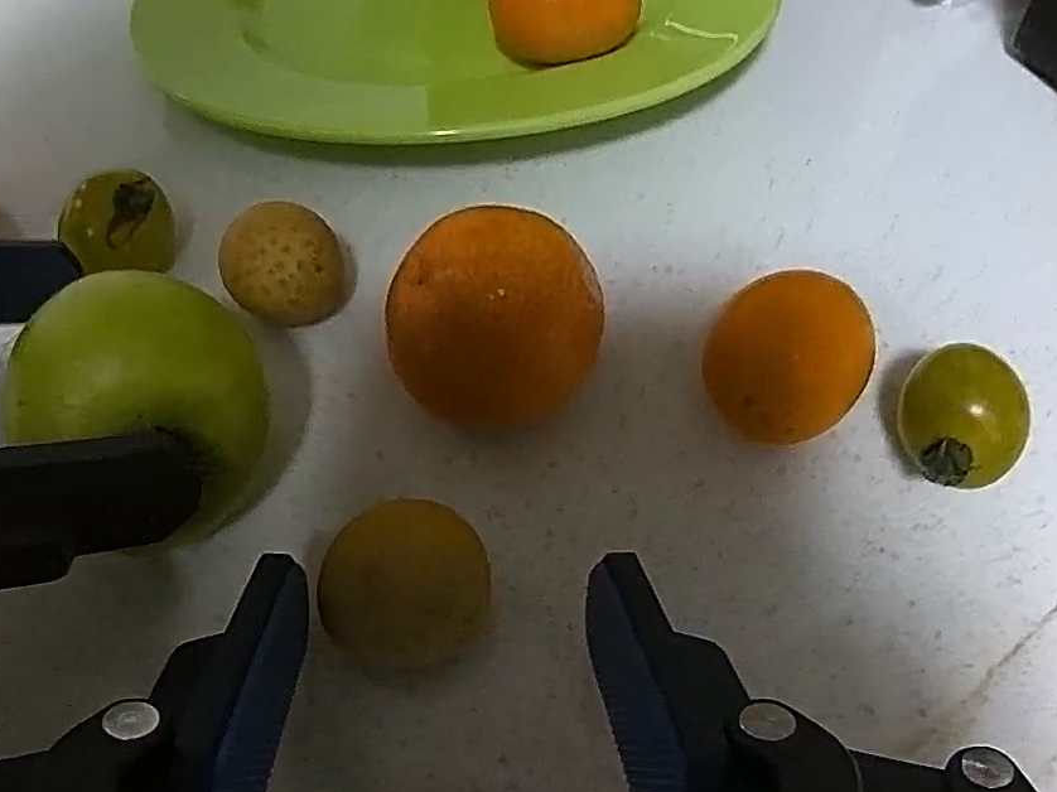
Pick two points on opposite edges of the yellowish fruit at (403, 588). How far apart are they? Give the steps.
Real span ≈ 2.7 cm
Edge pixels: (403, 498), (403, 669)
Span in pixels = 669 − 498 = 171 px
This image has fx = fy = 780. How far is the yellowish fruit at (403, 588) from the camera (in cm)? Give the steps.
Depth = focal length × real span / span in pixels = 780 × 2.7 / 171 = 12.3 cm
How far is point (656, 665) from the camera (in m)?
0.086
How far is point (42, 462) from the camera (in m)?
0.093
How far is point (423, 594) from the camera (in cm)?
11.3
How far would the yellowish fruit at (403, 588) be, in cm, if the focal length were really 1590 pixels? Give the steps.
Depth = focal length × real span / span in pixels = 1590 × 2.7 / 171 = 25.1 cm
